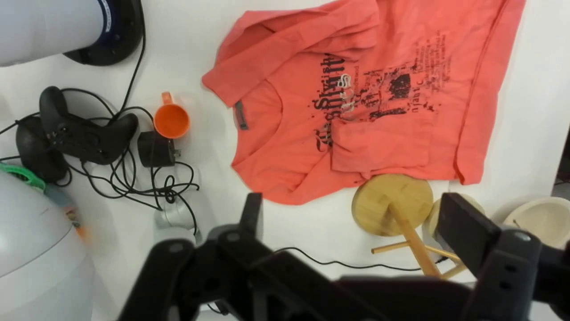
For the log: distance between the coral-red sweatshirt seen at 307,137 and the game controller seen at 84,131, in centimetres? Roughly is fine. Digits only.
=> 38
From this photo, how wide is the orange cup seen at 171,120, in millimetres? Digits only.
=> 57
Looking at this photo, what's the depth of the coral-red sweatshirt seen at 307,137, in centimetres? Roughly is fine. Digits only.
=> 60
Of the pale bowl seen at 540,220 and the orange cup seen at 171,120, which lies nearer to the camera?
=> orange cup
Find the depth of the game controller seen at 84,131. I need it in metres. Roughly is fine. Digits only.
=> 0.54
